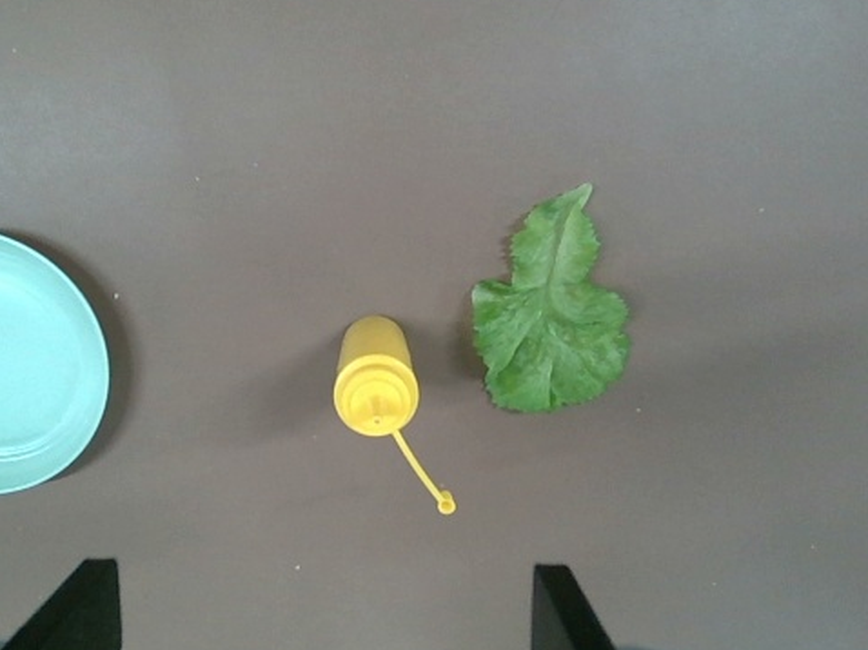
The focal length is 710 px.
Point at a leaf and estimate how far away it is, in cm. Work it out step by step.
Position in the image: (549, 338)
Edge pixels: (521, 227), (573, 403)
Size in pixels = √((573 - 521)² + (403 - 227)²) = 184 px
Physical size ≈ 14.1 cm
Depth = focal length × physical size / size in pixels = 710 × 14.1 / 184 = 54.4 cm
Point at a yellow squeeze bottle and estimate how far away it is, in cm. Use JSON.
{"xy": [376, 385], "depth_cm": 38.1}
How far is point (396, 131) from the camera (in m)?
0.50
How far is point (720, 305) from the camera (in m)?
0.53
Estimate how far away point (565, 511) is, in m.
0.56
